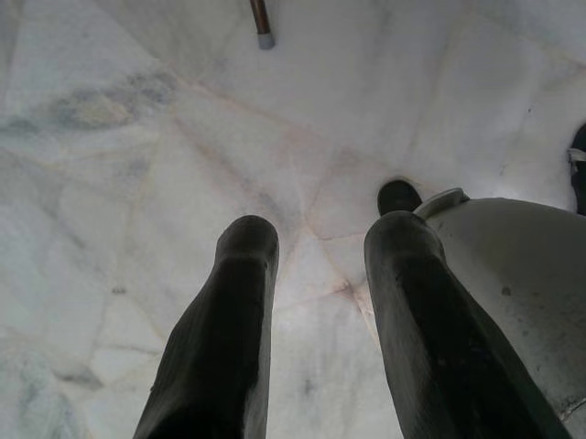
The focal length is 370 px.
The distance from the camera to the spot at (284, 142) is 58 cm.
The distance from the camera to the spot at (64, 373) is 74 cm.
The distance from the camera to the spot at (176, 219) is 64 cm.
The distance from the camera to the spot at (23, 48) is 62 cm.
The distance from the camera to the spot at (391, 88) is 54 cm.
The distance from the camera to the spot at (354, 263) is 60 cm.
